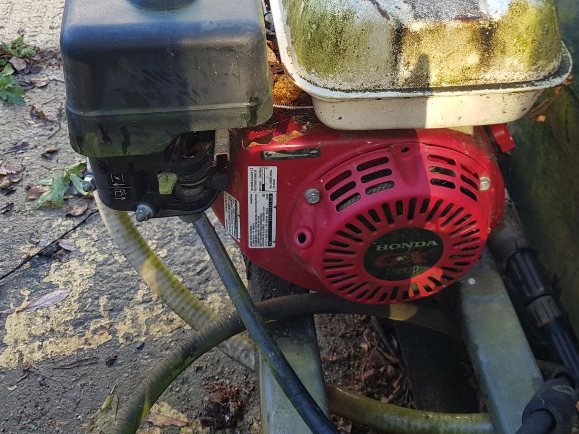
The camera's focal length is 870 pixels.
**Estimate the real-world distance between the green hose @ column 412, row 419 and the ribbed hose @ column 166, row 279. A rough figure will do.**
23 cm

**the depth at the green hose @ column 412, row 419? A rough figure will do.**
66 cm

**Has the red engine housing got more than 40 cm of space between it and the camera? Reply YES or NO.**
YES

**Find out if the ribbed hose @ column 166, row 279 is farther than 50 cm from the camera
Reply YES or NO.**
YES

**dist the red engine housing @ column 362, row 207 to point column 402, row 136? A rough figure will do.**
6 cm

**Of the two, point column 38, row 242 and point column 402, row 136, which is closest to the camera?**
Point column 402, row 136

